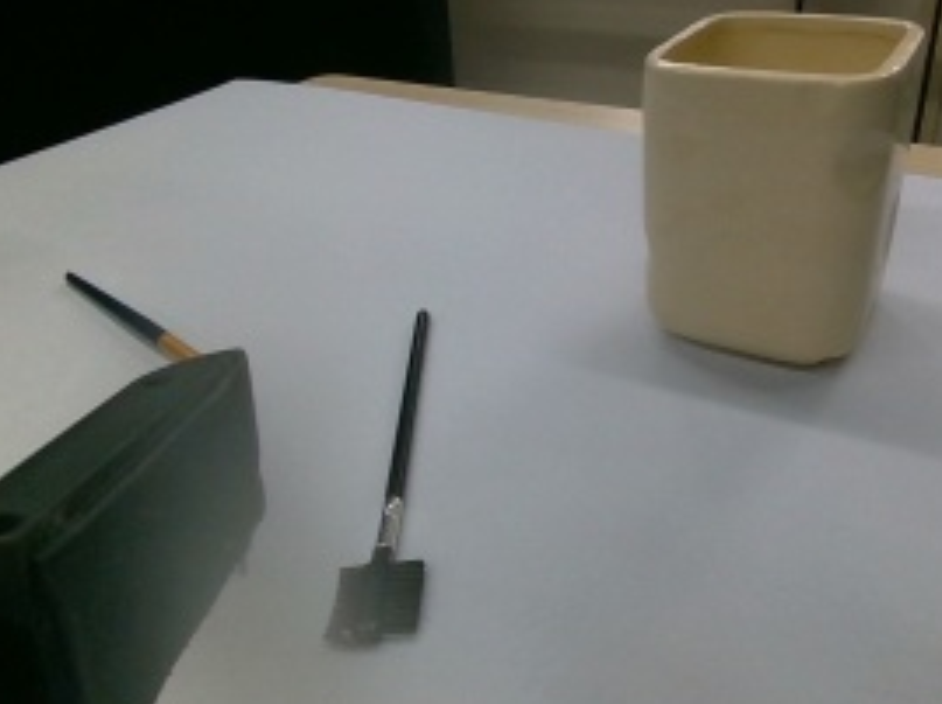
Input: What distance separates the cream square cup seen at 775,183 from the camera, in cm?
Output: 24.4 centimetres
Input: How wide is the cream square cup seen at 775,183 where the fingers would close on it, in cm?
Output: 8.4 centimetres
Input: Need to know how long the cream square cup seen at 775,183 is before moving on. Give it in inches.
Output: 5.2 inches
